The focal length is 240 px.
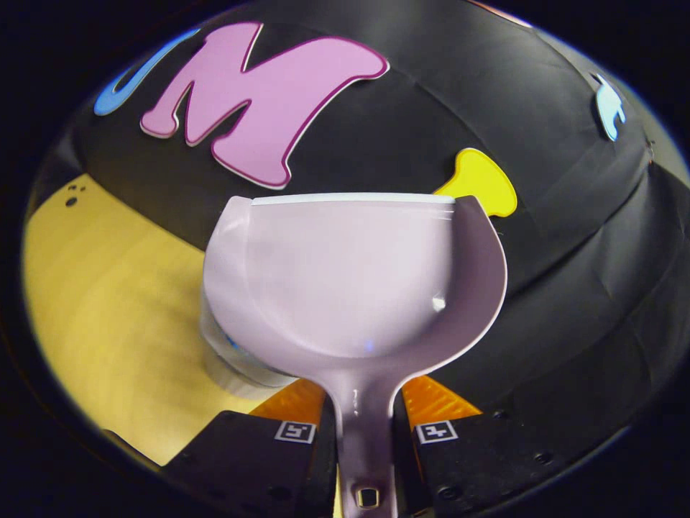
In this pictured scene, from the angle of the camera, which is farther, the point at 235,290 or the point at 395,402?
the point at 235,290

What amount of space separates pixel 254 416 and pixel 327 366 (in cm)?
6.5

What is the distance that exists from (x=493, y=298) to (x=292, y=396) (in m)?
0.135

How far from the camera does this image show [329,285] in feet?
0.532

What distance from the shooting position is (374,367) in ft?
0.402

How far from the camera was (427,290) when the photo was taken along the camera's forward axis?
15.6 centimetres

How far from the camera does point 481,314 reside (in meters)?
0.122

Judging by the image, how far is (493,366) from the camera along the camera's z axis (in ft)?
1.860

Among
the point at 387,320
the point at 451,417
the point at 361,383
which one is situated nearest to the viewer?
the point at 451,417

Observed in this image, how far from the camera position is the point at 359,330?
0.490ft

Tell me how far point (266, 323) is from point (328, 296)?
0.049 m

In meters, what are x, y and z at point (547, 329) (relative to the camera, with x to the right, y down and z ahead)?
(0.715, 0.286, 0.542)

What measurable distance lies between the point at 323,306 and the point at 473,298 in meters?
0.105

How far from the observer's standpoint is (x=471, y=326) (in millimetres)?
121

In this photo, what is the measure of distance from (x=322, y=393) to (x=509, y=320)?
714 mm

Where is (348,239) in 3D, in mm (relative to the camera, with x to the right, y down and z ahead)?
(3, -16, 171)

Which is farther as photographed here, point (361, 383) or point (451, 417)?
point (361, 383)

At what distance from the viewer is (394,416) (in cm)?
7.9

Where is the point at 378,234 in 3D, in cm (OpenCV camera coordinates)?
(2.5, -2.1, 17.1)

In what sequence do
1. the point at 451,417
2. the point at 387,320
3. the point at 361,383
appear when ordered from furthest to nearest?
the point at 387,320 → the point at 361,383 → the point at 451,417

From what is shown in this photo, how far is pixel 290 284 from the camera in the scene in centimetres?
16.4
